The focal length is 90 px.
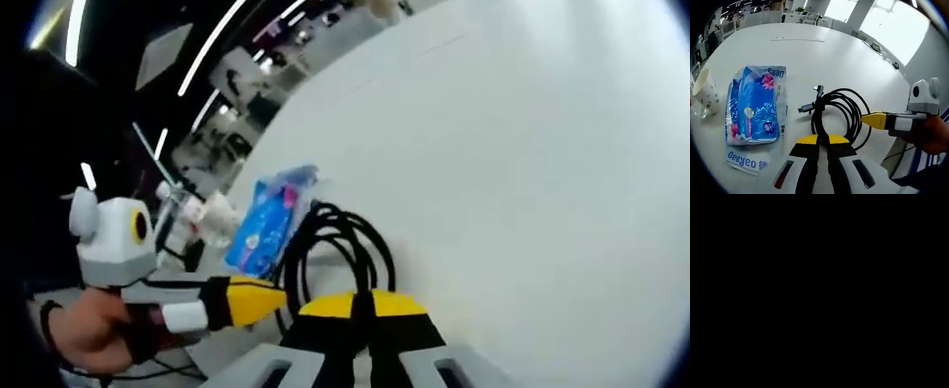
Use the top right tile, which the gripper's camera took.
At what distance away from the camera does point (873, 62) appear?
52.2 centimetres

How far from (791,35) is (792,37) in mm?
42

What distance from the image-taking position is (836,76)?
0.260 meters

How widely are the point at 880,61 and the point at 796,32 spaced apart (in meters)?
0.834

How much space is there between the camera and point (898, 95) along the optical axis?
0.377 meters

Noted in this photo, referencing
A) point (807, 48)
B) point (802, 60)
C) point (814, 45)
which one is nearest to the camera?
point (802, 60)

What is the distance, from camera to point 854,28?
202.6 cm

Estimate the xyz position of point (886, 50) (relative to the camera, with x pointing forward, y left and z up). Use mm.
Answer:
(1524, -1724, 1205)

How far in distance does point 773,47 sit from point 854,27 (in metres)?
3.014

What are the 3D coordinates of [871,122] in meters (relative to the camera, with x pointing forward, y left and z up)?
(0.127, -0.089, -0.043)

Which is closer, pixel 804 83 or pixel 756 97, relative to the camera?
pixel 756 97

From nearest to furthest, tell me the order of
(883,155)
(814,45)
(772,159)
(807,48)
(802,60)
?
(772,159) → (883,155) → (802,60) → (807,48) → (814,45)

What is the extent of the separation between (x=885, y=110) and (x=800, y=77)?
29.9 centimetres

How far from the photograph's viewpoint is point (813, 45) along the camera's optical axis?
0.353 metres

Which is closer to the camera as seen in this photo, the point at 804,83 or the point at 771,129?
the point at 771,129

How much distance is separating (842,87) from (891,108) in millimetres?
239

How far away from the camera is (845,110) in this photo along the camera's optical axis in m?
0.184

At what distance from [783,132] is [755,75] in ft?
0.401

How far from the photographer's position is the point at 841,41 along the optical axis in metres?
0.555

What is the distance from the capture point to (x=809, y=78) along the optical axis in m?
0.219

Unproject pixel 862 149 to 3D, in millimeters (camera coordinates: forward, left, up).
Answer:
(147, -90, -112)

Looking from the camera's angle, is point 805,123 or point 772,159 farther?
point 805,123

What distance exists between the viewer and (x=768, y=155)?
0.298 feet
